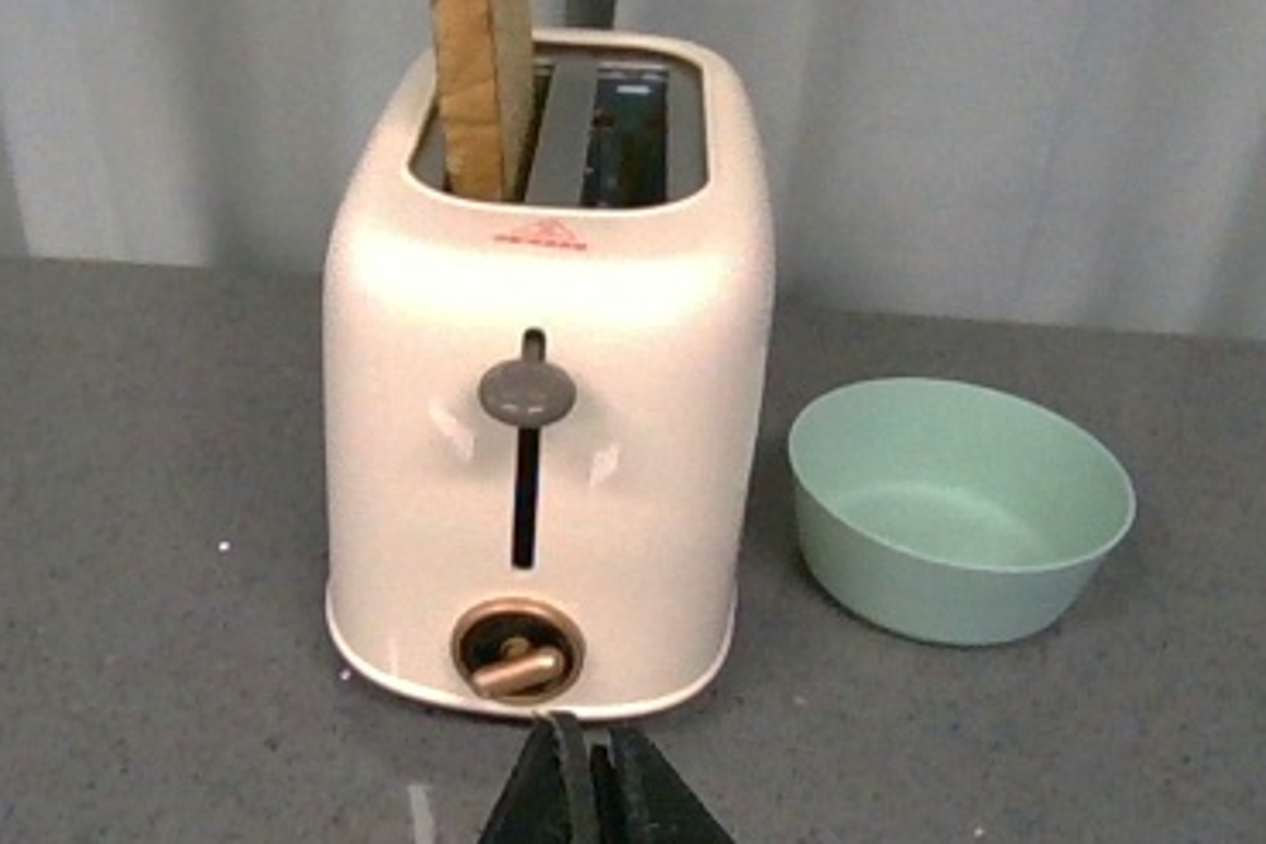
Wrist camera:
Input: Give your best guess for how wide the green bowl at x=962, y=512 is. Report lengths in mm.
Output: 114 mm
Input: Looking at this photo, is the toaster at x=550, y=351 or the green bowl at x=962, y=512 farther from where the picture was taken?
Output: the green bowl
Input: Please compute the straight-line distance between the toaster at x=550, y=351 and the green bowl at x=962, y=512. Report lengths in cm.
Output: 26.0 cm
